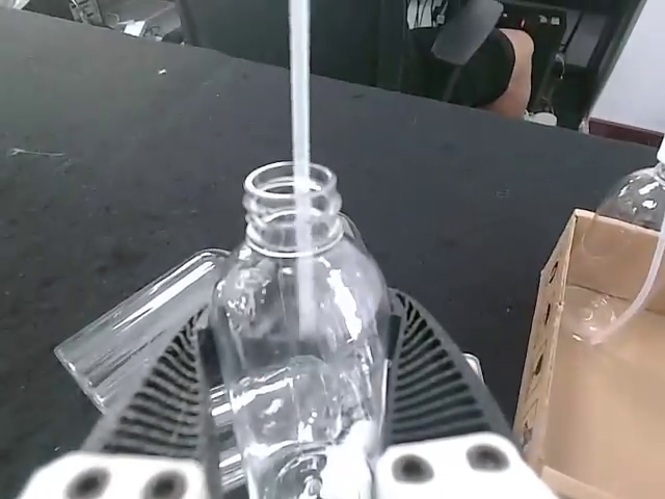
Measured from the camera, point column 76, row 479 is 2.9 in away.
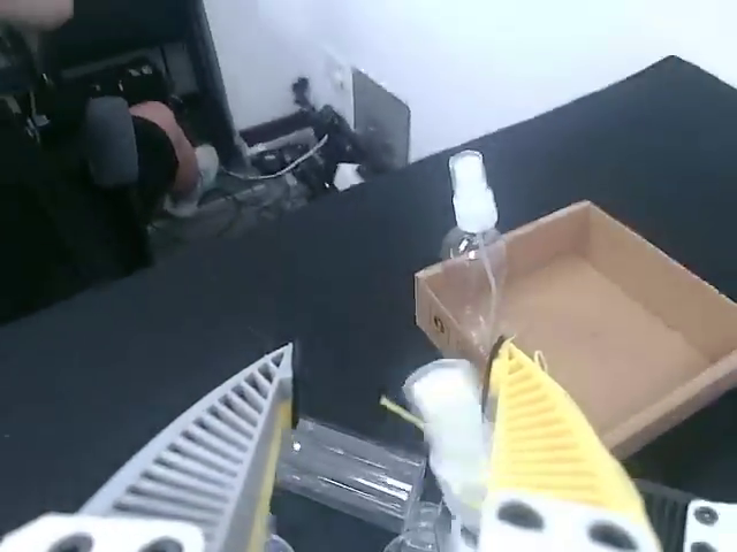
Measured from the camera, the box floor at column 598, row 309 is 15.5 in away.
